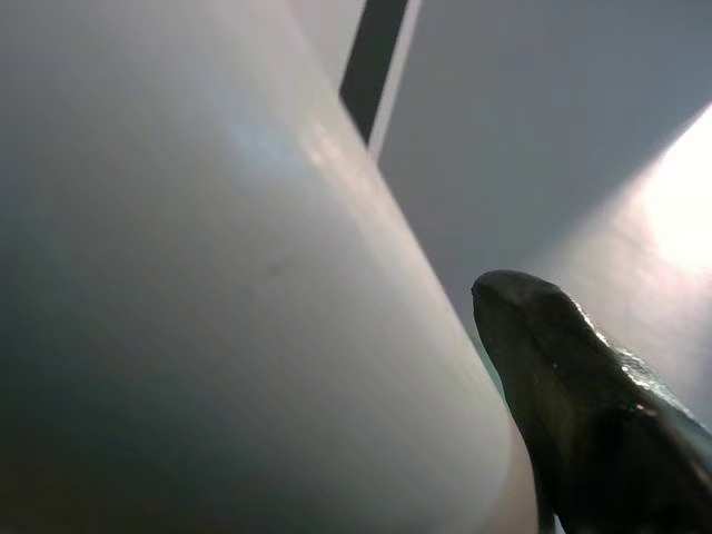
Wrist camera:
<question>Tell me how far into the scene the spot at pixel (609, 367) sits, measured from the camera. Answer in a sentence.</question>
<answer>In camera coordinates, the spot at pixel (609, 367) has a depth of 2.4 in.</answer>
<question>Tell me how far into the scene the spot at pixel (583, 244) sits, measured from the camera. Answer in a sentence.</question>
<answer>In camera coordinates, the spot at pixel (583, 244) has a depth of 31.4 in.</answer>
<question>Tell me how far into the scene the spot at pixel (547, 492) sits, measured from the camera. Answer in a sentence.</question>
<answer>In camera coordinates, the spot at pixel (547, 492) has a depth of 2.6 in.</answer>
